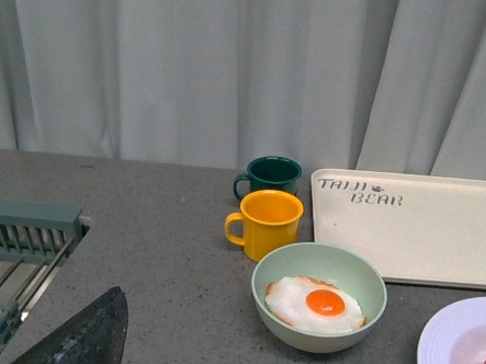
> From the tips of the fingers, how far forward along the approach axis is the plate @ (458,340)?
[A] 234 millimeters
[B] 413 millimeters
[A]
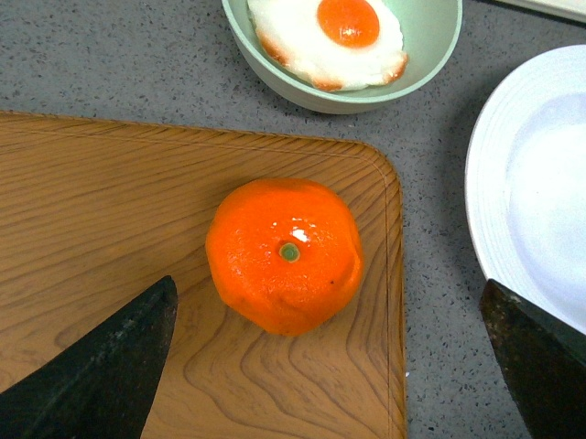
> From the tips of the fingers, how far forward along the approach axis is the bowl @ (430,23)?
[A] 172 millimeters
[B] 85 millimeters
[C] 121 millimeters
[A]
